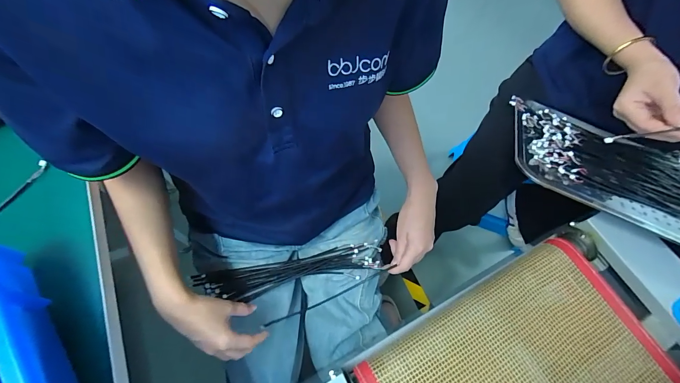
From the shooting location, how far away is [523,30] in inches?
81.24

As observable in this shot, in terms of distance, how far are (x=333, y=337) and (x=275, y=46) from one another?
48.1 centimetres

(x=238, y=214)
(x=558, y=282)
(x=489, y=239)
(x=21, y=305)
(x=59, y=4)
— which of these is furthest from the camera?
(x=489, y=239)

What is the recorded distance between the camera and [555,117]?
61.7 centimetres

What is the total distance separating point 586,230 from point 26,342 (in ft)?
2.32

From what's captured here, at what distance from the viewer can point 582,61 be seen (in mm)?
605

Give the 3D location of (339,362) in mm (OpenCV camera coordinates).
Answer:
(0, 306, 553)

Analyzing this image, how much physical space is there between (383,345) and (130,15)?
1.548ft

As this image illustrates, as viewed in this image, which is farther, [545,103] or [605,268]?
[545,103]

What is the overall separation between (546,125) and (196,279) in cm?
69.9

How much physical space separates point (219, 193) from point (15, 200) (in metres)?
0.22

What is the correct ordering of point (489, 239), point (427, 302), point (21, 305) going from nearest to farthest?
1. point (21, 305)
2. point (427, 302)
3. point (489, 239)

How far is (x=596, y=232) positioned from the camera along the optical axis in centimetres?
49.6

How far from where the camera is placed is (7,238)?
32.4 cm

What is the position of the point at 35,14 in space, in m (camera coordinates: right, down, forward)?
(-0.188, -0.109, 0.190)

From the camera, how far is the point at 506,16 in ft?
6.93

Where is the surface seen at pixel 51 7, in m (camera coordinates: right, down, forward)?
(-0.179, -0.114, 0.191)

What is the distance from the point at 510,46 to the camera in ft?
6.97

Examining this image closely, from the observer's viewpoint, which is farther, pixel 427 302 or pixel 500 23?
pixel 500 23

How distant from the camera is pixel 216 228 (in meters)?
0.50

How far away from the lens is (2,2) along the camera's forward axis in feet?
0.59

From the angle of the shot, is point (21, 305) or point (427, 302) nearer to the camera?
point (21, 305)

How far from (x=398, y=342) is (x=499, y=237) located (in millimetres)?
801
